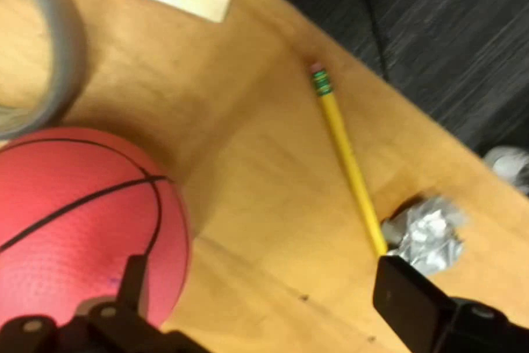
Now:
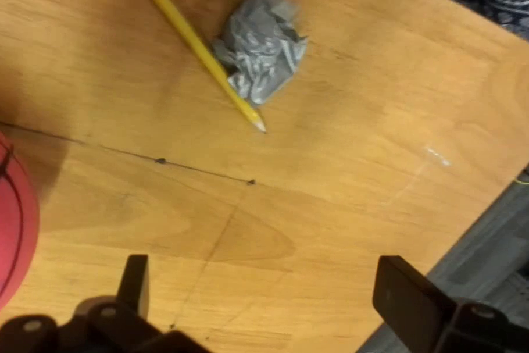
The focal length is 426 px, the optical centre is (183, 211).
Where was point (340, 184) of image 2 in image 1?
out of view
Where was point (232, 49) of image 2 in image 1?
[403, 232]
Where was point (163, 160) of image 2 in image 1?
[306, 298]
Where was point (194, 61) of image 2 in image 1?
[362, 231]
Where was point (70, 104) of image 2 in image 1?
[254, 235]
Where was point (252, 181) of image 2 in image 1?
[373, 337]
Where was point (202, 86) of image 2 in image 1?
[361, 251]
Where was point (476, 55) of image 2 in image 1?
out of view
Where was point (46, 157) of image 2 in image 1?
[214, 267]
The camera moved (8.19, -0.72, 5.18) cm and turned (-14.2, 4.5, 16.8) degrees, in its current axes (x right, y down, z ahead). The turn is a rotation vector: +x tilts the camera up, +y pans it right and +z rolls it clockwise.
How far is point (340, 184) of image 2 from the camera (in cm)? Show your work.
Same point in image 1: out of view, so can't triangulate
Depth by eye ~ 31.7 cm
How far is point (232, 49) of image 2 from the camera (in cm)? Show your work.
Same point in image 1: (403, 232)
Lens distortion: small
Without the rotation = (403, 232) rotated by (14.2, -4.5, -16.8) degrees = (351, 67)
Disparity in x = 351 - 232 = 119 px
Pixels from centre = 351 - 183 = 168 px
Depth = (focal length * move right - pixels from centre * move ahead) / disparity = (426 * 8.19 - 168 * 5.18) / 119 = (3488.94 - 870.24) / 119 = 2618.7 / 119 = 22.0 cm
